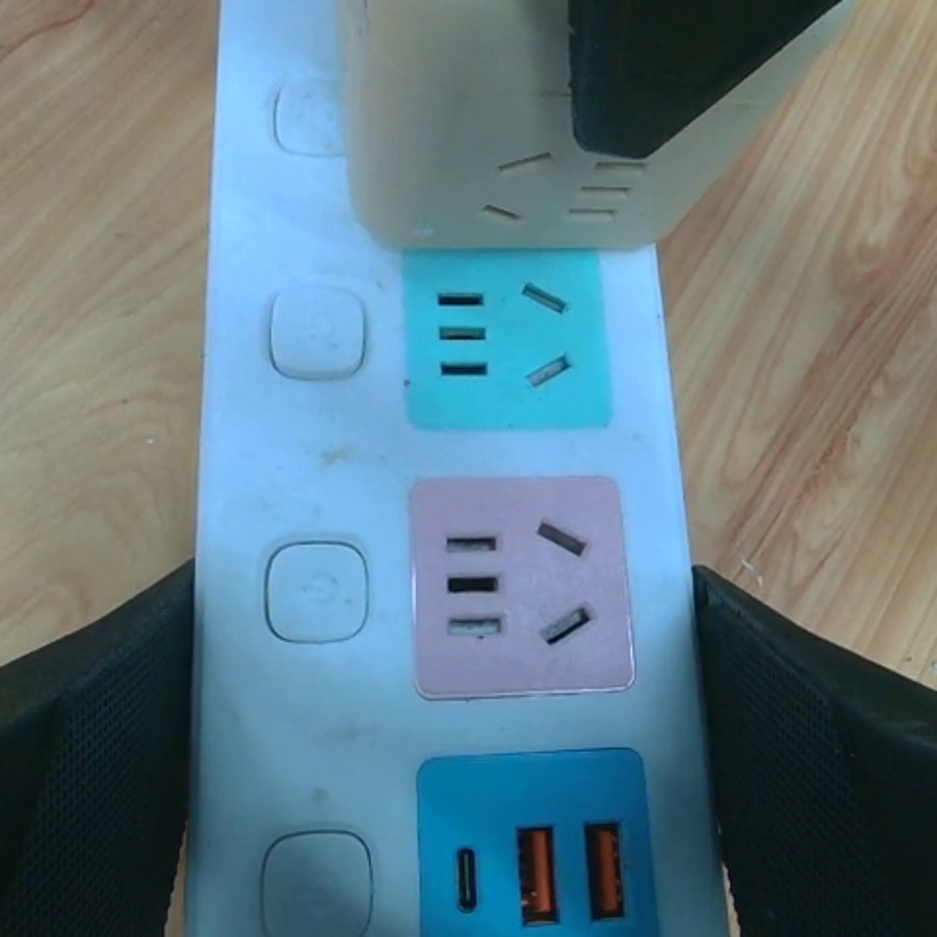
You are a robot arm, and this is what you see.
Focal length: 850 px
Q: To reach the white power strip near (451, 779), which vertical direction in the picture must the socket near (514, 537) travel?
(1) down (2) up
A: 1
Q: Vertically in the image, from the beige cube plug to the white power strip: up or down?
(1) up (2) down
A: 2
